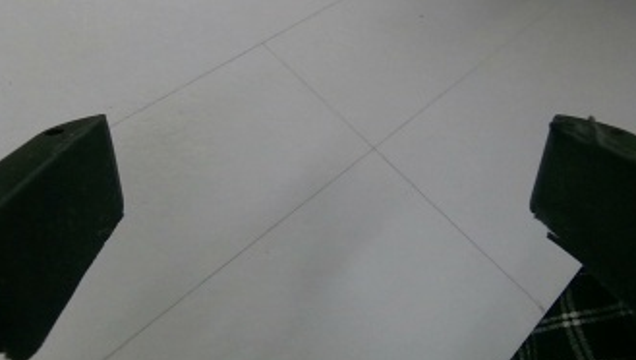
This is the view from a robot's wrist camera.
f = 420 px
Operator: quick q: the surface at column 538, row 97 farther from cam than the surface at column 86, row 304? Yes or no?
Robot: Yes
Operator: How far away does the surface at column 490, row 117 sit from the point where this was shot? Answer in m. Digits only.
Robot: 0.241
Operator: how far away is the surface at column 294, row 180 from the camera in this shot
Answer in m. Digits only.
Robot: 0.207
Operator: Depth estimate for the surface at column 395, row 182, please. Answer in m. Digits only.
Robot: 0.214
